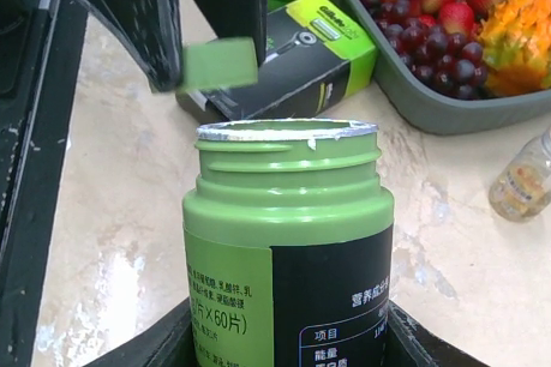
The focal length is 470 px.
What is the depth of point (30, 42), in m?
0.479
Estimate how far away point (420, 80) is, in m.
0.460
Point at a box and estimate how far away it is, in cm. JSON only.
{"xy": [319, 53], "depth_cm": 44.6}
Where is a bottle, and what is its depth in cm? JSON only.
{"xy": [288, 212], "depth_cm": 9.1}
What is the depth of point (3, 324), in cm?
35.3
